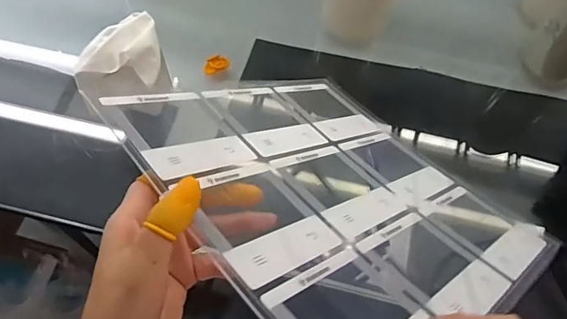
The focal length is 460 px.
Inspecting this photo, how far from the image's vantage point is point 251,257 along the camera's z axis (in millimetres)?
270

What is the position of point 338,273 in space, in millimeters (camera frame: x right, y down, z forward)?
(34, 72, 285)

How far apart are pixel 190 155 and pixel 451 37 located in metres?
0.52

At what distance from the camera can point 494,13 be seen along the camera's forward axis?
69.0cm

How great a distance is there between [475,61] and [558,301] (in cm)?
35.1

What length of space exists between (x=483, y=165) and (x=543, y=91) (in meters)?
0.22

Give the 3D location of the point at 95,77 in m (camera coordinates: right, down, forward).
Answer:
(-0.203, -0.087, 0.498)

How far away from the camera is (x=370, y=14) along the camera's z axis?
2.246ft

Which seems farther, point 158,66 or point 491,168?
point 491,168

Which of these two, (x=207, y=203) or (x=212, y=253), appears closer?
(x=212, y=253)

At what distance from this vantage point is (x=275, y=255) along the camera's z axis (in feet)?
0.91

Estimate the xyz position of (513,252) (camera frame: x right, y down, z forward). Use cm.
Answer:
(18.5, 7.6, 37.4)

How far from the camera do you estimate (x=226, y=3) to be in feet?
2.74

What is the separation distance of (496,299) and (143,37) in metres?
0.42

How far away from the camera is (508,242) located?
1.268 feet

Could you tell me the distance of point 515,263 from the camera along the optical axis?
361mm

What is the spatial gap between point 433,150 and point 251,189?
2.164ft

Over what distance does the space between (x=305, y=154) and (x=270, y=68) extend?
437 mm

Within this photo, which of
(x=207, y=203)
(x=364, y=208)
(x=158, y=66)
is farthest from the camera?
(x=158, y=66)

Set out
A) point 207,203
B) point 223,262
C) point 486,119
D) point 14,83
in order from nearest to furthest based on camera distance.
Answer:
point 223,262, point 207,203, point 486,119, point 14,83

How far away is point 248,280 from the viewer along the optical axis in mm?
254

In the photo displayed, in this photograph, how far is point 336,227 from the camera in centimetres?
32.4

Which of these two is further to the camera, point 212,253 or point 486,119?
point 486,119
